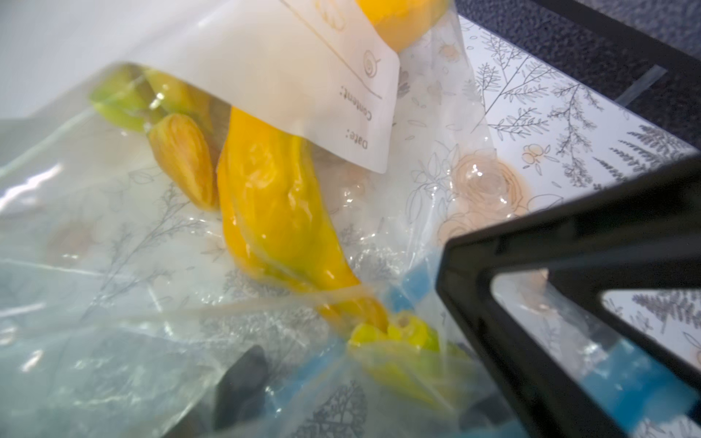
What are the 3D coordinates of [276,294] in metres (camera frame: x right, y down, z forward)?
(-0.033, 0.031, 0.106)

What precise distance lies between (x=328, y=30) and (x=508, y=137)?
0.134 metres

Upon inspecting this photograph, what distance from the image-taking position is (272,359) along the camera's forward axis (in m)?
0.097

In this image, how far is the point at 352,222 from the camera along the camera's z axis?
12.4 cm

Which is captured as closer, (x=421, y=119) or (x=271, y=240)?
(x=271, y=240)

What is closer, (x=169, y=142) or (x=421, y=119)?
(x=169, y=142)

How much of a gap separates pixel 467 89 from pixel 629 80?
18.9cm

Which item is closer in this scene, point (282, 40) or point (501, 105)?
point (282, 40)

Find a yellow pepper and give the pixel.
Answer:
(402, 329)

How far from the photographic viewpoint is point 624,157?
0.534ft

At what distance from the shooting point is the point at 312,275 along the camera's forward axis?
0.311 ft

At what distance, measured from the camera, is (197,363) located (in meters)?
0.095

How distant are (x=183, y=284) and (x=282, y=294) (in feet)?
0.145

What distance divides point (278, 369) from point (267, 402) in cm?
1.0

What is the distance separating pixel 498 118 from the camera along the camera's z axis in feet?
0.556

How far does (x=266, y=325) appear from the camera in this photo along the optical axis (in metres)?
0.102

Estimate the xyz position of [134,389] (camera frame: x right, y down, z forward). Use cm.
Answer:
(-8.1, 6.0, 9.1)

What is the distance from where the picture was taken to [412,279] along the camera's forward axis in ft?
0.373
